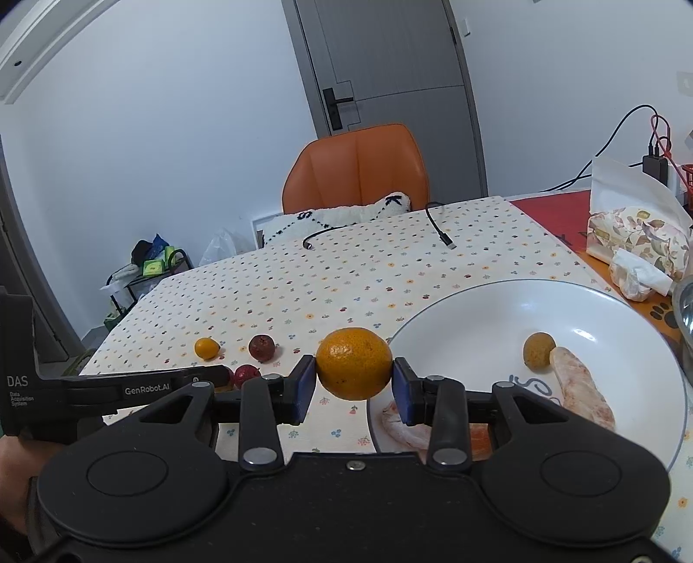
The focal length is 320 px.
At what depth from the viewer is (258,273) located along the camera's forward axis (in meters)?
0.50

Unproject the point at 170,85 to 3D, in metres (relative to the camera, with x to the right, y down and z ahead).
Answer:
(-1.063, -1.142, 1.348)

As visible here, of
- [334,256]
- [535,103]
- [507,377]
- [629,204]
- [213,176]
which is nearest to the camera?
[507,377]

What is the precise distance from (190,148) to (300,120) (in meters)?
0.66

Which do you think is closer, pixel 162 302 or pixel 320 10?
pixel 162 302

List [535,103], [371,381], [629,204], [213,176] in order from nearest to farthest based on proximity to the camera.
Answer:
[371,381] < [629,204] < [535,103] < [213,176]

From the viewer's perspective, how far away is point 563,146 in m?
0.88

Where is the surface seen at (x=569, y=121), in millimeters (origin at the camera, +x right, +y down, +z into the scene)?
(697, -538, 788)

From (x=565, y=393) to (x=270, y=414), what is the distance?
0.16 metres

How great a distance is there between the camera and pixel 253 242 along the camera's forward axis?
1.80 m

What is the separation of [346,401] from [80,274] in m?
2.70

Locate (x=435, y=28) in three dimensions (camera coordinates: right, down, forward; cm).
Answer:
(42.5, -137.7, 128.8)

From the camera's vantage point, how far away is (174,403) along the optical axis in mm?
75

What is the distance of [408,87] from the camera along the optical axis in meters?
1.46

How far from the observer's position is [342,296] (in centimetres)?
36.7

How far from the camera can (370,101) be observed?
149.2cm

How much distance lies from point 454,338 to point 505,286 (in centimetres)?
6.2

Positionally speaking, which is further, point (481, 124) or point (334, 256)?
point (481, 124)

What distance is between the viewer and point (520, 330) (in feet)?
0.76

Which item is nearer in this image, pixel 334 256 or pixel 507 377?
pixel 507 377

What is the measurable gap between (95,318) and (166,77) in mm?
1964

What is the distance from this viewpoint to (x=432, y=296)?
0.33 meters

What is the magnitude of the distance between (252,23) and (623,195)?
72.46 inches
